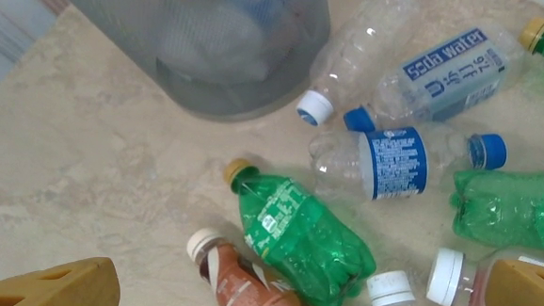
Prompt: To set a cup at the far right of the pair in the image, next to which object should it go, the blue cap near [488, 152] or the tan cap near [239, 164]? Answer in JSON.
Response: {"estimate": "the blue cap"}

Prompt: Suppose the tan cap near [239, 164] gets carried past the blue cap near [488, 152] to its far side. Would it go left or right across the image? Answer in JSON.
Response: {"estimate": "right"}

